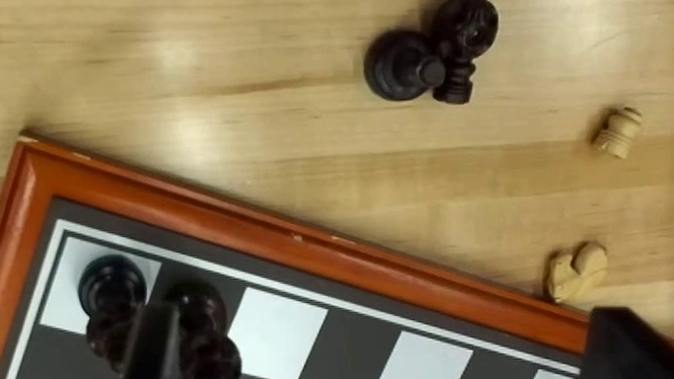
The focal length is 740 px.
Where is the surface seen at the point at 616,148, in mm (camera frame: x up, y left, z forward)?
(18, -129, 369)

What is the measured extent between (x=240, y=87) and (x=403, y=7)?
0.258ft

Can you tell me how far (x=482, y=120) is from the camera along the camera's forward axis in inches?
14.14

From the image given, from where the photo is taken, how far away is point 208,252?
1.016 ft

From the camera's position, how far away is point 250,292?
32.1cm

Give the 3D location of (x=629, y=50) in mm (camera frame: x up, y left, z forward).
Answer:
(64, -136, 375)

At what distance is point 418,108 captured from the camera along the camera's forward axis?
13.66 inches

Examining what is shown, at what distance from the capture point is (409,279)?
1.145 ft

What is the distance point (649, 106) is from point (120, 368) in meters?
0.285

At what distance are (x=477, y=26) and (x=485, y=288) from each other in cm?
12.4

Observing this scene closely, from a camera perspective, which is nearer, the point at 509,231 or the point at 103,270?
the point at 103,270

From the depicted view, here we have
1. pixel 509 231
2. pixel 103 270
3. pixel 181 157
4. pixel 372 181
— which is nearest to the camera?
pixel 103 270

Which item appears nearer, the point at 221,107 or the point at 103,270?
the point at 103,270

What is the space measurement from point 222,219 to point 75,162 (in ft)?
0.213

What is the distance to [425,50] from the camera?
32.7 cm

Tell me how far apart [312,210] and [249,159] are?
39 millimetres

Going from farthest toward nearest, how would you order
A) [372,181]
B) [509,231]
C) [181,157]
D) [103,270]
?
[509,231], [372,181], [181,157], [103,270]

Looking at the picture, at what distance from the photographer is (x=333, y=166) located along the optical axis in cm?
34.0

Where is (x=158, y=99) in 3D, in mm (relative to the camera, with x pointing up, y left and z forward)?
(38, 75, 308)

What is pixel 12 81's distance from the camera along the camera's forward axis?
287 mm

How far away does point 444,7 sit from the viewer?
0.327 meters

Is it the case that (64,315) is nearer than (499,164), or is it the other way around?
(64,315)
